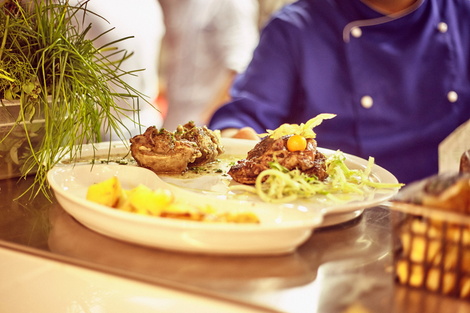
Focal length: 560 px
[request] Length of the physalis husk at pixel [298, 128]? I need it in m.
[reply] ~0.078 m.
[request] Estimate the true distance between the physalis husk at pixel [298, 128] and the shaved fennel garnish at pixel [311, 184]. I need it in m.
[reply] ~0.081 m.
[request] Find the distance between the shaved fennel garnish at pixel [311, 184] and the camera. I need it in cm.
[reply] ~49.7 cm.
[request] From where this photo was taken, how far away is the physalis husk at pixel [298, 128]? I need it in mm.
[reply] ~558 mm.
